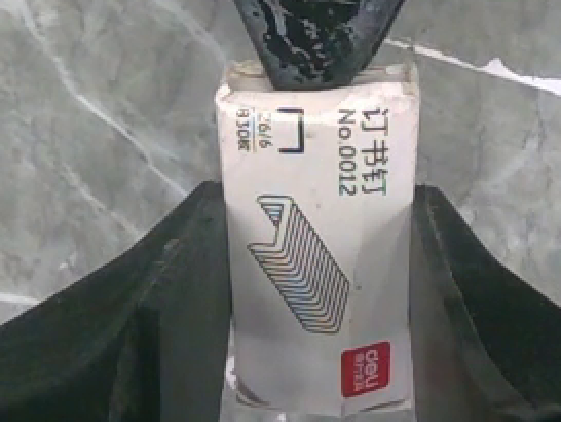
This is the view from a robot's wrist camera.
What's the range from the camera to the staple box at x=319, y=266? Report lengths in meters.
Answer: 0.138
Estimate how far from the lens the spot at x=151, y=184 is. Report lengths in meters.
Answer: 0.207
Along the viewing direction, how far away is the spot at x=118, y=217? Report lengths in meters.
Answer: 0.210
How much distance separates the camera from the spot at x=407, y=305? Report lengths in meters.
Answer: 0.141
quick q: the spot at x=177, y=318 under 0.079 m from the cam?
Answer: No.
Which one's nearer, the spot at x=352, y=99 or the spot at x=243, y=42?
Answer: spot at x=352, y=99
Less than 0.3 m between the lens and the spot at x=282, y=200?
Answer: Yes.
